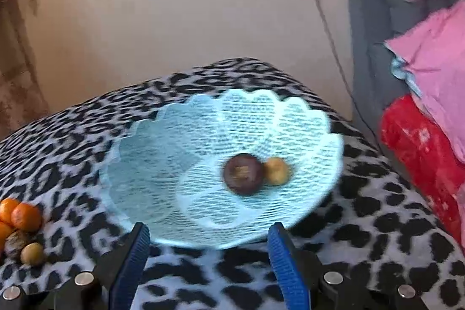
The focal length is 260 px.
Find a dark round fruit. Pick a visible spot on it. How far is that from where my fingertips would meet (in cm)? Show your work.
Where the fingertips would meet: pixel (208, 235), depth: about 12.9 cm
Dark round fruit: pixel (243, 171), depth: about 23.6 cm
Forward = object depth - fingertip depth = 23.6 - 12.9 = 10.7 cm
Right of the fingertips: about 3.3 cm
Down from the fingertips: about -3.0 cm
Distance = sqrt(forward^2 + right^2 + down^2) = sqrt(10.7^2 + 3.3^2 + (-3.0)^2) = 11.6 cm
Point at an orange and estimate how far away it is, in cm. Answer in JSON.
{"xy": [27, 217], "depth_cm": 25.5}
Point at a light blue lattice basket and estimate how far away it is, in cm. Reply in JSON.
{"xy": [161, 176], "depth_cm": 28.0}
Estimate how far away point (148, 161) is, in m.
0.28
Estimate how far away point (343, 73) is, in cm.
122.2
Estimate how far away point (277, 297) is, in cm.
16.3
